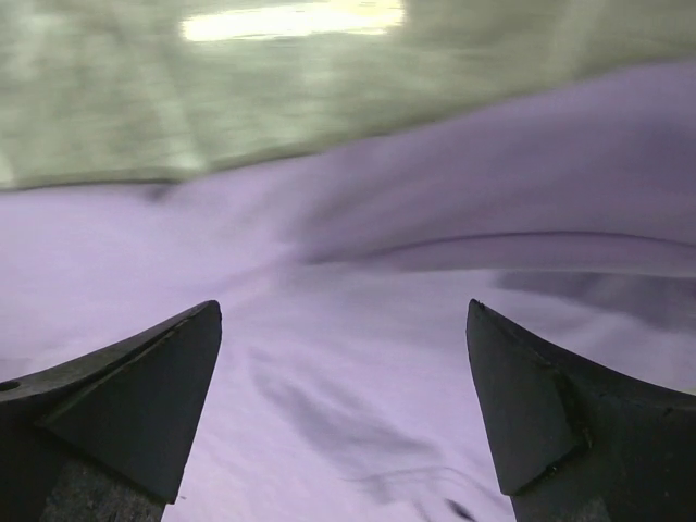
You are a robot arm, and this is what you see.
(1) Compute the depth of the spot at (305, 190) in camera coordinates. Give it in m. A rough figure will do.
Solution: It's about 0.16 metres away.
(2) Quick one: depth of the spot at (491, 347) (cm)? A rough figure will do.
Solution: Estimated at 12 centimetres.
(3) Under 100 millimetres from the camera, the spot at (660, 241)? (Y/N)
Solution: N
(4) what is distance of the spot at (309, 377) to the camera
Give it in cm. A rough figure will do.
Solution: Close to 22 centimetres.
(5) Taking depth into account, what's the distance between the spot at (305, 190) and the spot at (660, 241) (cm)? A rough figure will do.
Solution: Best guess: 12 centimetres.
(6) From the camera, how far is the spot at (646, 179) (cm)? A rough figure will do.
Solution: Depth: 13 centimetres.
